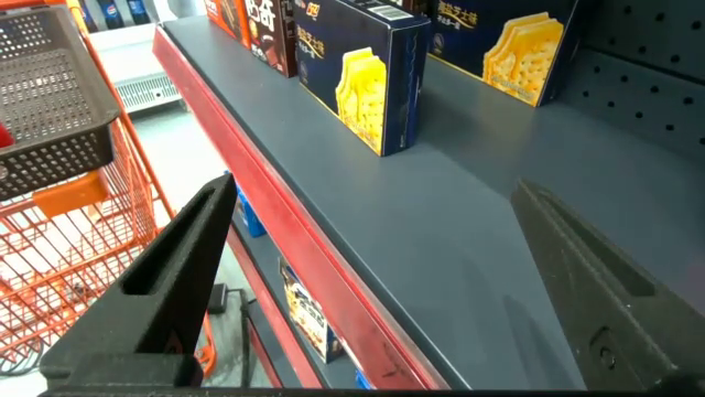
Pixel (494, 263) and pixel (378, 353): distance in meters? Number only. 0.104
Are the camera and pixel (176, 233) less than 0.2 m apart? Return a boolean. True
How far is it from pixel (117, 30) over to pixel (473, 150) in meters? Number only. 1.996
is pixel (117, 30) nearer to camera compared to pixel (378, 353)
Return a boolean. False
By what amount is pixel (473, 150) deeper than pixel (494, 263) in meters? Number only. 0.087
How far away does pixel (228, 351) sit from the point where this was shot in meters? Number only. 1.011
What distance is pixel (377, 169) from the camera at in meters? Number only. 0.332
